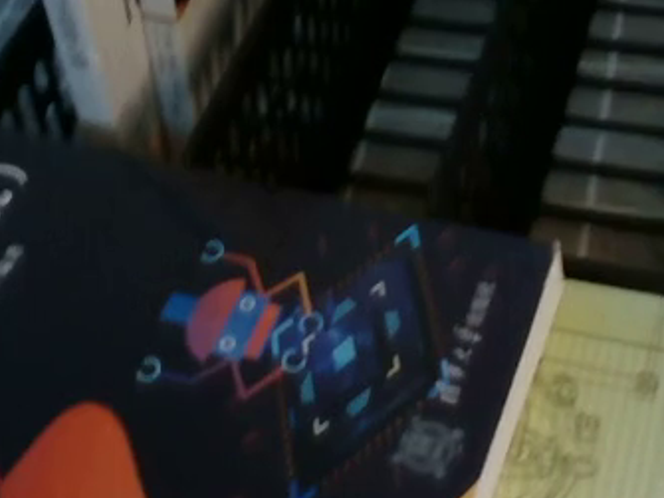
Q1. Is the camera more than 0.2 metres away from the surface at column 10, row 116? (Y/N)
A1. Y.

